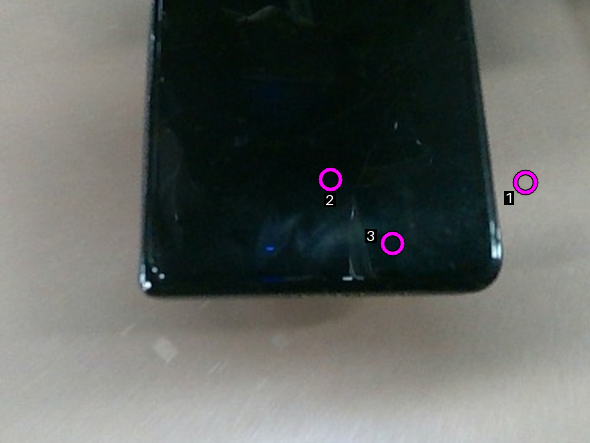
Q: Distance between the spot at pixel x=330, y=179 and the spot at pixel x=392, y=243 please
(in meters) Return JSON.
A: {"answer_m": 0.017}
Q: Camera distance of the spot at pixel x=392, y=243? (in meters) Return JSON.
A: {"answer_m": 0.119}
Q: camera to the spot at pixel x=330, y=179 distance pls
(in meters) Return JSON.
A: {"answer_m": 0.121}
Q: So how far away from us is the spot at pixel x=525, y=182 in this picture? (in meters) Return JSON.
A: {"answer_m": 0.162}
